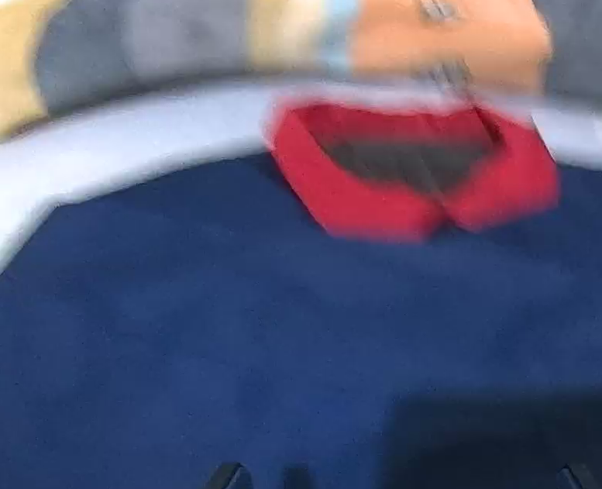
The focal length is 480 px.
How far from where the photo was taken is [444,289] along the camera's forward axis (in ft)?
0.615

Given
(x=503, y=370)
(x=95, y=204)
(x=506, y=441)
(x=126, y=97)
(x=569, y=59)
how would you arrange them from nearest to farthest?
1. (x=506, y=441)
2. (x=503, y=370)
3. (x=95, y=204)
4. (x=569, y=59)
5. (x=126, y=97)

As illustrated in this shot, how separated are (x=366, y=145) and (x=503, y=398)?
0.602 ft

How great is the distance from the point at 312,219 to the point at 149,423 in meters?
0.122

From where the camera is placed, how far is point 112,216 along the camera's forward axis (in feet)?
0.818

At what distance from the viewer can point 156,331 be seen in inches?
7.14

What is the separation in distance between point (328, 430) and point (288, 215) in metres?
0.119

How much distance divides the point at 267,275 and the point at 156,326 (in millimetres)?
51

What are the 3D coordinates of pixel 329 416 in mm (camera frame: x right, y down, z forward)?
(8, 54, 145)

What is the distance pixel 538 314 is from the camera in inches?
6.87

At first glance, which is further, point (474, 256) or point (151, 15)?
point (151, 15)

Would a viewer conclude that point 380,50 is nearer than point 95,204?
No

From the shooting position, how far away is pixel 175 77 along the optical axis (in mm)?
419

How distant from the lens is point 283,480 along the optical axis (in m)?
0.129

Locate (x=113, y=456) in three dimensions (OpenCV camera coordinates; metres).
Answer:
(-0.065, 0.064, 0.138)

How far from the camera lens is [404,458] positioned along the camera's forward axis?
131 millimetres

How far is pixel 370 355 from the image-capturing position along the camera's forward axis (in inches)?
6.42

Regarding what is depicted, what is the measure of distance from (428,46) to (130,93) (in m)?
0.275

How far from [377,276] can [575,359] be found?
0.086m

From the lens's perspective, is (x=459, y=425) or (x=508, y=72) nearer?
(x=459, y=425)

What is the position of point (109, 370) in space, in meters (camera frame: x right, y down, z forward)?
(-0.074, 0.043, 0.166)

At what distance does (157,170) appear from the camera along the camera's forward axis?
310mm

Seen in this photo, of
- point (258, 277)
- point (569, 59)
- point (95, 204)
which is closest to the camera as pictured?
point (258, 277)
